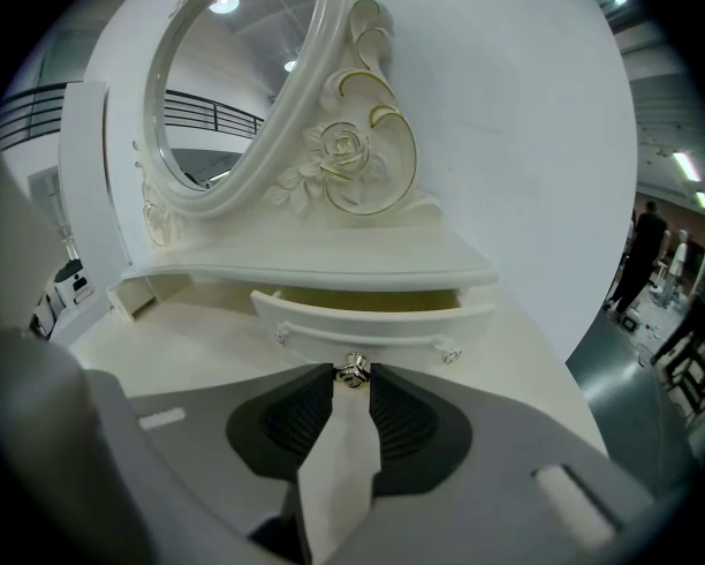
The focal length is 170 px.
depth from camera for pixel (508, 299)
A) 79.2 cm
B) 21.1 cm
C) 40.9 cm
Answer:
B
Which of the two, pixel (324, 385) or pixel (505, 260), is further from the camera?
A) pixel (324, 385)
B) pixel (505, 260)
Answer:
B
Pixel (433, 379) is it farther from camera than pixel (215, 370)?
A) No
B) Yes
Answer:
A
